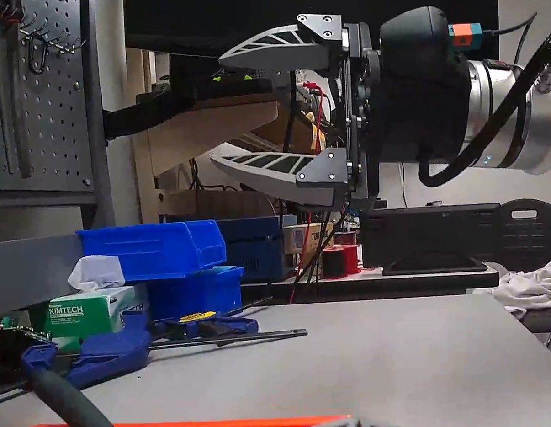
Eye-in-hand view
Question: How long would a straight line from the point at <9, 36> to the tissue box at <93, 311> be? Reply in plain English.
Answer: Estimated: 37 cm.

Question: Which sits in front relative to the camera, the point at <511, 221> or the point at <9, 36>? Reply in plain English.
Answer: That's the point at <9, 36>.

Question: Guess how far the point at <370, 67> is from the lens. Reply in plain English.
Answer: About 29 cm.

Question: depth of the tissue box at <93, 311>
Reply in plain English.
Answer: Depth: 58 cm.

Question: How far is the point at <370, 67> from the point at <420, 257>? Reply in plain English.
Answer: The distance is about 75 cm.

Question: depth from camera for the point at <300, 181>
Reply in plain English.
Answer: I'd estimate 28 cm.

